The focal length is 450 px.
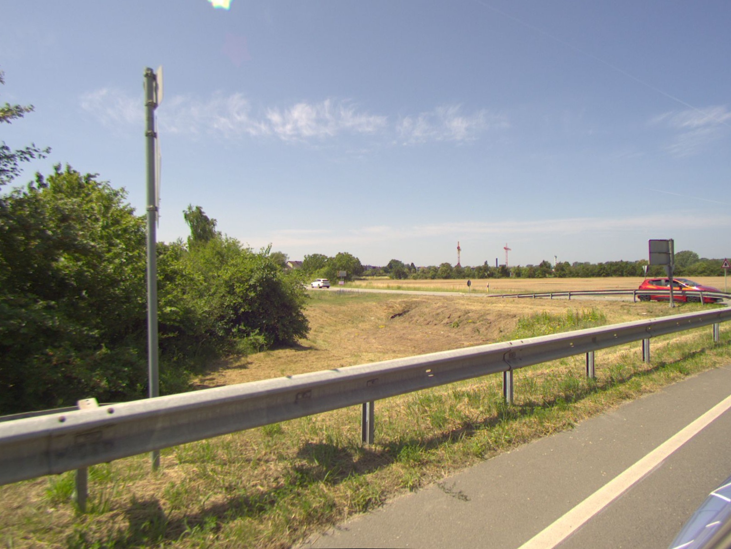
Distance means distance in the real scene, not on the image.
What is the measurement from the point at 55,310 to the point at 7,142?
8.54 feet

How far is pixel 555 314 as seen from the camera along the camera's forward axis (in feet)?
81.7

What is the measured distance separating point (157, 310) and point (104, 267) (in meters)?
1.69

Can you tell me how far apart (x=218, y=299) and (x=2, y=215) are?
26.0ft

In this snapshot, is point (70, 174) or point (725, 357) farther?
point (70, 174)

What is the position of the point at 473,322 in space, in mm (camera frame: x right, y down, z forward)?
(6662, 2854, 28166)

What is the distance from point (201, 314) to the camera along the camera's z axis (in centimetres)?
1370

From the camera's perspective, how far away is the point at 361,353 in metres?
23.0

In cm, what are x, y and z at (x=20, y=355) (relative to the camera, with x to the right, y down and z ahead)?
(-510, 115, 667)

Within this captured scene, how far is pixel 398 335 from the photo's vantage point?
28281 mm

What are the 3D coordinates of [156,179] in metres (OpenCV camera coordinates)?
(-1.73, -0.76, 3.72)

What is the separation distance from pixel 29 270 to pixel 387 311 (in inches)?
1130

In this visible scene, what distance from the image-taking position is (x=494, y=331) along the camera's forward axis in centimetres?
2595

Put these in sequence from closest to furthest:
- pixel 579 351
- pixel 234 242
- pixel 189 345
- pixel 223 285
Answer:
1. pixel 189 345
2. pixel 579 351
3. pixel 223 285
4. pixel 234 242

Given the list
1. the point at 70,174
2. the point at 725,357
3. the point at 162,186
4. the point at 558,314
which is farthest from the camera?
the point at 558,314

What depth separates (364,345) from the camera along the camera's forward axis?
2521 cm

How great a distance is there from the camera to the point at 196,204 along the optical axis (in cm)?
5173

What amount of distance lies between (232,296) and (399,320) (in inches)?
784

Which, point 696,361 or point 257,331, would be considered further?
point 257,331

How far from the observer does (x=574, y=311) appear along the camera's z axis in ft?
78.8

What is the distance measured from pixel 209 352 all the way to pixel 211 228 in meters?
41.0

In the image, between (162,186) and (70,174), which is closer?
(162,186)

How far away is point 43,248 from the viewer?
731 centimetres
